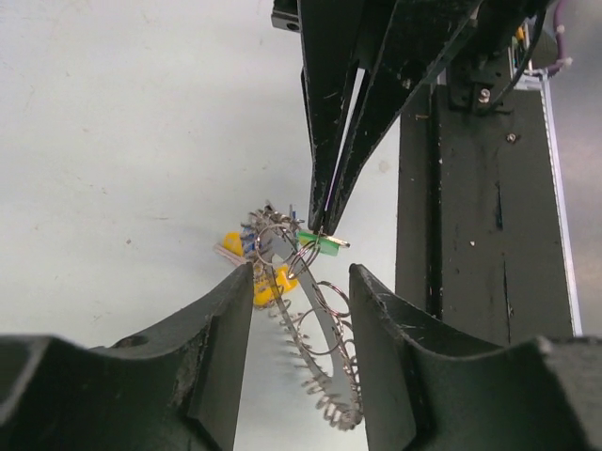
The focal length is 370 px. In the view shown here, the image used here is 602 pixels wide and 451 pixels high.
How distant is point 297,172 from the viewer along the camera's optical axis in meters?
0.373

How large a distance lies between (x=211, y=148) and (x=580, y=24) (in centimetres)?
47.6

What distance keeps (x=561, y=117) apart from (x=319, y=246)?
38.4cm

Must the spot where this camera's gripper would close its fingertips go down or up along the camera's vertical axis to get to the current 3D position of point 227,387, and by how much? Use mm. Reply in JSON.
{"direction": "down", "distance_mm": 25}

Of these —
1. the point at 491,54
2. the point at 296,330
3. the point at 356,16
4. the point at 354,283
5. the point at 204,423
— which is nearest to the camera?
the point at 204,423

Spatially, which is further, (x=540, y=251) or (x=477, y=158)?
(x=477, y=158)

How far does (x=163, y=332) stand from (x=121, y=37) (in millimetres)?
457

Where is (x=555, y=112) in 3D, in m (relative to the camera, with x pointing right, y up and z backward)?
(0.281, 0.130, -0.408)

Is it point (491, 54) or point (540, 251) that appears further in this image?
point (491, 54)

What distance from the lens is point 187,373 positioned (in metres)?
0.065

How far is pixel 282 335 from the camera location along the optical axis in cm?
31.9

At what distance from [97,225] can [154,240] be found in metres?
0.058

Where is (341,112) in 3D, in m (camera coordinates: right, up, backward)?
(0.013, 0.040, -0.126)

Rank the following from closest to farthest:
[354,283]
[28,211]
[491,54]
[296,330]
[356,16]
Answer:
[356,16] < [354,283] < [296,330] < [28,211] < [491,54]

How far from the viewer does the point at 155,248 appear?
0.341 meters

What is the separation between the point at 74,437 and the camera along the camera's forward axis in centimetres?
3.9

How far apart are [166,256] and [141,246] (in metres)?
0.026

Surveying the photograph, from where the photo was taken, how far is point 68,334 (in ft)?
1.028

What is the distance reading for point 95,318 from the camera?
12.52 inches

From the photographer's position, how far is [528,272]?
1.127 ft

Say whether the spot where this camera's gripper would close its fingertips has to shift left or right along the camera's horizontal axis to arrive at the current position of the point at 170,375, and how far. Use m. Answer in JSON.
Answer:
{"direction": "left", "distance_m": 0.019}

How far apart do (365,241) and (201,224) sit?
0.157 metres

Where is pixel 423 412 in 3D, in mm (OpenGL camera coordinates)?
(20, -31, -61)

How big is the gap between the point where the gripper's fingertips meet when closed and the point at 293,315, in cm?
18.6

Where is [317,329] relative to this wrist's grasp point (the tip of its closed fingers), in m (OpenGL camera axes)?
(0.013, -0.071, -0.172)

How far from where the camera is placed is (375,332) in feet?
0.310

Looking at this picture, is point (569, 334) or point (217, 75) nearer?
point (569, 334)
